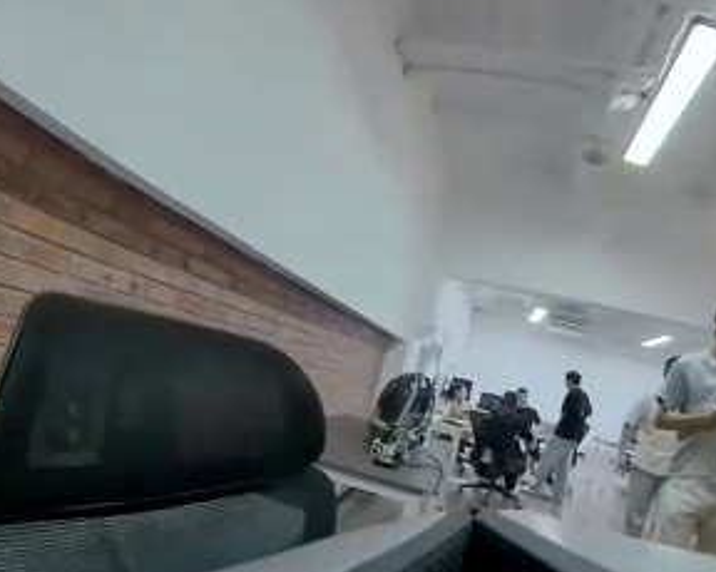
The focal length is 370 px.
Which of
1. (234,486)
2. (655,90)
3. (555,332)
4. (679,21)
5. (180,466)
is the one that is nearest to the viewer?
(180,466)

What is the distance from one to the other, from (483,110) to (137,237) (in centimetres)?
236.5

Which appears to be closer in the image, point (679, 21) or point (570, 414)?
point (679, 21)

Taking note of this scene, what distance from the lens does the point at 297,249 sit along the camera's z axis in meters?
1.453

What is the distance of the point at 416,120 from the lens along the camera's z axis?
231.8 cm

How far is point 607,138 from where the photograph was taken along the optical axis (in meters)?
2.062

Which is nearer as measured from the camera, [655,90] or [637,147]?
[655,90]

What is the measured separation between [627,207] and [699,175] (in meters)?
0.706

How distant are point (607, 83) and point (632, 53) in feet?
0.628

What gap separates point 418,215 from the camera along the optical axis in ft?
9.138

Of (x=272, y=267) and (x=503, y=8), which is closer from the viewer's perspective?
(x=272, y=267)

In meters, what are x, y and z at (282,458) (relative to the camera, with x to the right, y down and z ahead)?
(-0.093, 0.193, 0.411)

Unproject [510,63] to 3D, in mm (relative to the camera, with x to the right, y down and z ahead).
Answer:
(693, -1131, 1639)

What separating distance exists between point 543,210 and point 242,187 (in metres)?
2.724

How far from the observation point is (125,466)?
278mm

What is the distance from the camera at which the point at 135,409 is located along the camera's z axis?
0.958ft

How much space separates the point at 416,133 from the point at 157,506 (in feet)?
7.978

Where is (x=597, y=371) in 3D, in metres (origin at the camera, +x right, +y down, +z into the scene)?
(3.458, 1.232, 4.625)

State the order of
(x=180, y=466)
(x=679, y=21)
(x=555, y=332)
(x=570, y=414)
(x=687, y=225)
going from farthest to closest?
(x=555, y=332), (x=570, y=414), (x=687, y=225), (x=679, y=21), (x=180, y=466)

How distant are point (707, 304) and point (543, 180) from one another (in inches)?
73.98

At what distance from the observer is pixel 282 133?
1229 mm

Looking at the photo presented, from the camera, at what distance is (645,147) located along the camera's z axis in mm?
1778

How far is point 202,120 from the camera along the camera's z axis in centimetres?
93.6
